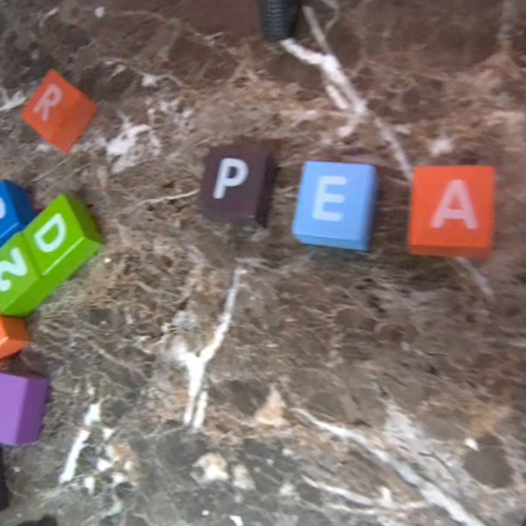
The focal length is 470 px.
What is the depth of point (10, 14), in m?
0.30
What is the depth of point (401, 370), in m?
0.19
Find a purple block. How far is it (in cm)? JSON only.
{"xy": [10, 401], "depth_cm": 22.7}
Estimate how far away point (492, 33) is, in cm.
20.0
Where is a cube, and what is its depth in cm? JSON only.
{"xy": [238, 168], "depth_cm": 21.0}
